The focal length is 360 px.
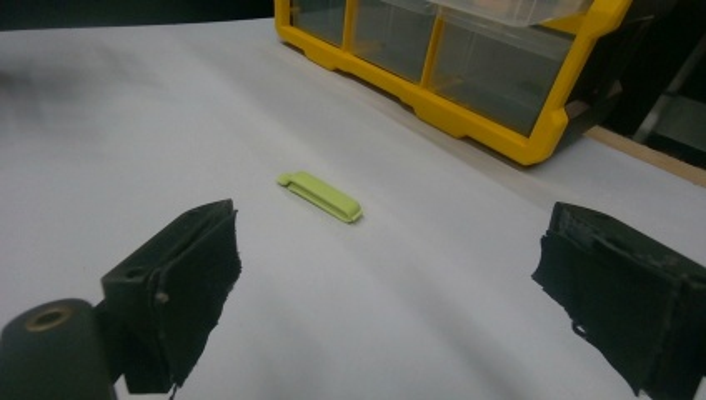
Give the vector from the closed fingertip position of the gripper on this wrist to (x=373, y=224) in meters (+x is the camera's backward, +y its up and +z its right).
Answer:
(-0.123, -0.010, 0.005)

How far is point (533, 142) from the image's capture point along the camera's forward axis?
287mm

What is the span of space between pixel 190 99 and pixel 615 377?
377mm

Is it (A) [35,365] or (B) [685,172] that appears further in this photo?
(B) [685,172]

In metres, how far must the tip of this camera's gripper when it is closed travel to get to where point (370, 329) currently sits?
0.09

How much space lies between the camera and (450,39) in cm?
32.1

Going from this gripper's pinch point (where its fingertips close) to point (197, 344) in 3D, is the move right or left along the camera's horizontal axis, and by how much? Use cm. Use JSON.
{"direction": "left", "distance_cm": 4.3}

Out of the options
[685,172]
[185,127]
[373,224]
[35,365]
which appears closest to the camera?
[35,365]

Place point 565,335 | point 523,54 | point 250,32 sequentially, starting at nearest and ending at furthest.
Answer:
point 565,335, point 523,54, point 250,32

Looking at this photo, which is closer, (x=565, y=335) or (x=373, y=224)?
(x=565, y=335)

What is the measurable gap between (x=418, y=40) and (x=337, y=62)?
116 mm

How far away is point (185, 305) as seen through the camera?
0.07 metres

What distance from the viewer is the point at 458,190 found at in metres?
0.28

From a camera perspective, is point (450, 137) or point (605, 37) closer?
point (605, 37)

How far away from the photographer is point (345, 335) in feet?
0.56

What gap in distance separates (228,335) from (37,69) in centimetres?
38.0

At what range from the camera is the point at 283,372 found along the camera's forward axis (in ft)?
0.51

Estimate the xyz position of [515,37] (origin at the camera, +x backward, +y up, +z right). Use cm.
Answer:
(-27.1, 12.2, 12.3)

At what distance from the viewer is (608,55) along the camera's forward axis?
0.909 feet

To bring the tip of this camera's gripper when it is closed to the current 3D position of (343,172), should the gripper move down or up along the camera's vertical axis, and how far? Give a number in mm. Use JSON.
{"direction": "up", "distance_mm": 27}

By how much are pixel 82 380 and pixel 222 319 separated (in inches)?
5.04

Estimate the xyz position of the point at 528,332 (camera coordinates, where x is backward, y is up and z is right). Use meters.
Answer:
(-0.184, -0.068, 0.090)

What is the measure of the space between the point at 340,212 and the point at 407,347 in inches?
3.65

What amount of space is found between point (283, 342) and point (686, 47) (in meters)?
1.62

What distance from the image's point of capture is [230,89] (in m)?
0.38

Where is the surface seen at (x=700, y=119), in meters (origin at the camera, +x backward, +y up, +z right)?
(-1.273, 0.283, 1.229)

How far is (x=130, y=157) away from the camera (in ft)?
0.87
